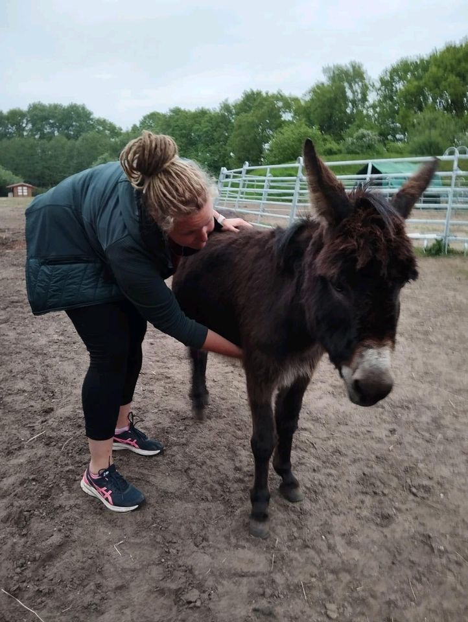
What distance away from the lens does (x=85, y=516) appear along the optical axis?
7.89 ft

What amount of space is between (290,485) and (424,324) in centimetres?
348

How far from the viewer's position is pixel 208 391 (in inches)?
152

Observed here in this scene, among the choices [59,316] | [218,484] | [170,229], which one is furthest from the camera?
[59,316]

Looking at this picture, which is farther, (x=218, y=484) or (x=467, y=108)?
(x=467, y=108)

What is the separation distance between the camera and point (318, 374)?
13.6ft

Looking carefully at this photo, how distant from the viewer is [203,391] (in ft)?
11.5

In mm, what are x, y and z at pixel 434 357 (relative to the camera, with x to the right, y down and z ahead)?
(2029, 475, 4469)

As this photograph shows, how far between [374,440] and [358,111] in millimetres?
56322

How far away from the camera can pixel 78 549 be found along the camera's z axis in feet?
7.19

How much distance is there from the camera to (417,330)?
5.21m

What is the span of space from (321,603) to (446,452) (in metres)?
1.53

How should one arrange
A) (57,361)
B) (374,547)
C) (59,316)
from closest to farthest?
(374,547) < (57,361) < (59,316)

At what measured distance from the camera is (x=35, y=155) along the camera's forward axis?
58031mm

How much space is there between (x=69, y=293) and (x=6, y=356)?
2553 millimetres

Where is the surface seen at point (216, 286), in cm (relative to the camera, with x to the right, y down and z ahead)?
(-11, -15, 279)

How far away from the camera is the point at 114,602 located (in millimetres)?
1931

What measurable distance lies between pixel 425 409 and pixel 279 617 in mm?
2186

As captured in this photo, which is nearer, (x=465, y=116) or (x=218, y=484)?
(x=218, y=484)

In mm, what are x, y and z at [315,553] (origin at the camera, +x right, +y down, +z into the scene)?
(413, 1222, 2225)

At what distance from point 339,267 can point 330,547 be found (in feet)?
4.83

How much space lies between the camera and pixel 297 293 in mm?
2215

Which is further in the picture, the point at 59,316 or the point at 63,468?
the point at 59,316
